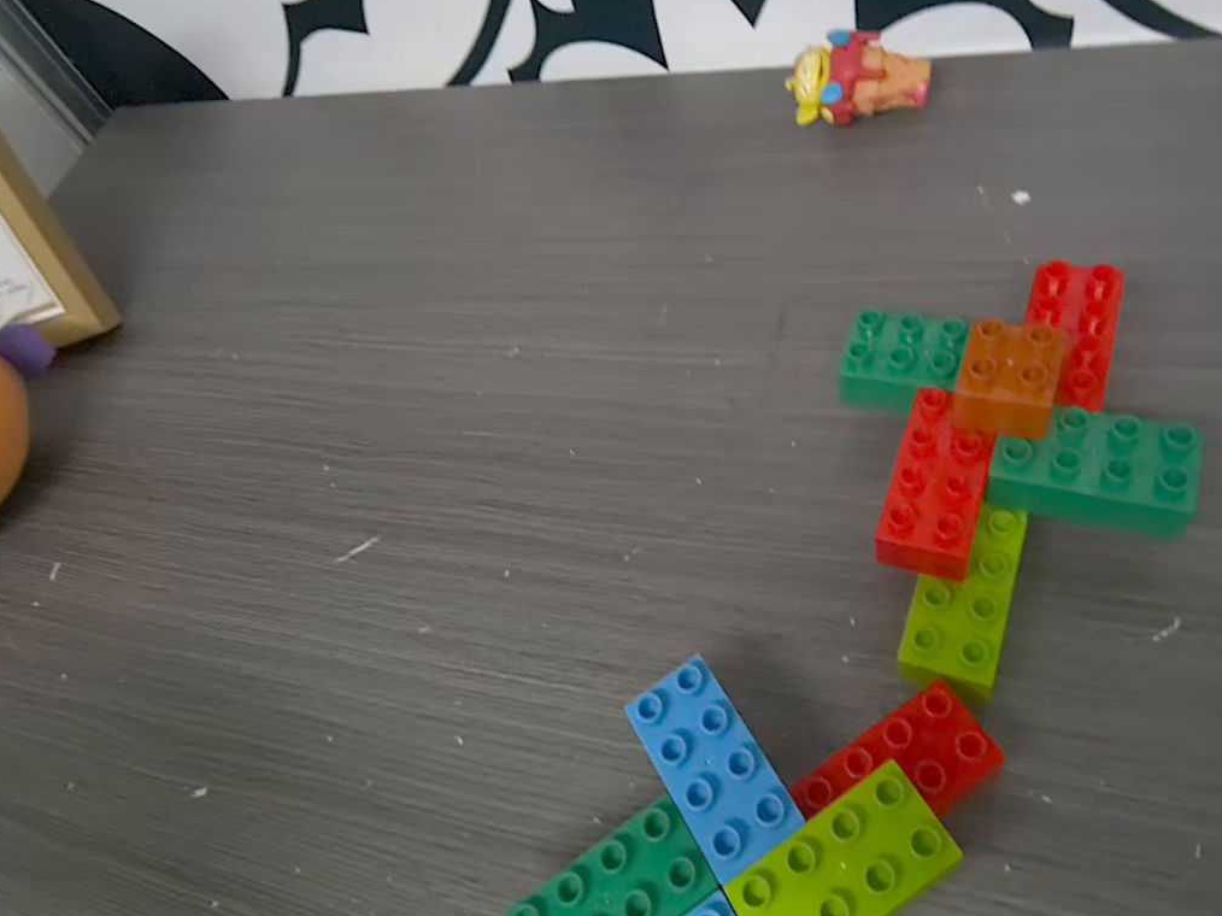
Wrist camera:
<question>How wide is the dark green brick at (1114, 467) where the fingers would close on it?</question>
<answer>Roughly 4 centimetres.</answer>
<question>Can I get the width of the orange square brick at (1009, 376)?</question>
<answer>Roughly 3 centimetres.</answer>
<question>Compute the depth of the dark green brick at (1114, 467) in camera coordinates.</question>
<answer>Roughly 27 centimetres.</answer>
<question>Please identify which of the lime brick at (873, 849) and the orange square brick at (1009, 376) is nearest the camera.</question>
<answer>The lime brick.</answer>
